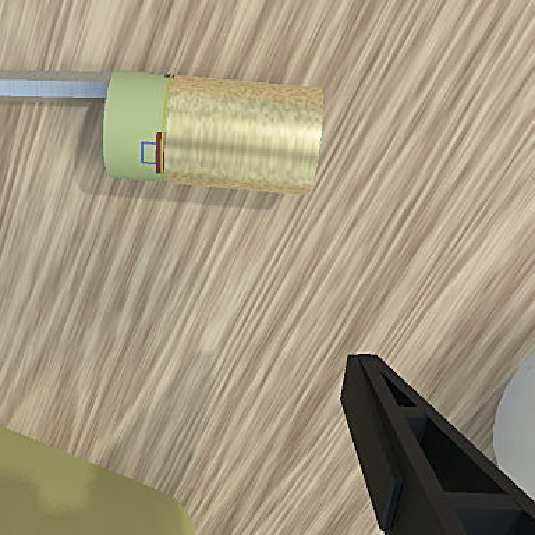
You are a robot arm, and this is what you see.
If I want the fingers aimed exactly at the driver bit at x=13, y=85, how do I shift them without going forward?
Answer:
left: 3.5 centimeters, up: 4.1 centimeters
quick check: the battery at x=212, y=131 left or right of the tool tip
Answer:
right
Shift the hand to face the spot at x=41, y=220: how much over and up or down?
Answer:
left: 3.4 centimeters, up: 0.1 centimeters
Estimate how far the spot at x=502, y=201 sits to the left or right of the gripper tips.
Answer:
right: 9.4 centimeters
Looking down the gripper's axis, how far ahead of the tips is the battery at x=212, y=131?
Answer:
4.3 centimeters
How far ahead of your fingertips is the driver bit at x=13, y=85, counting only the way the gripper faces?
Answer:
6.5 centimeters
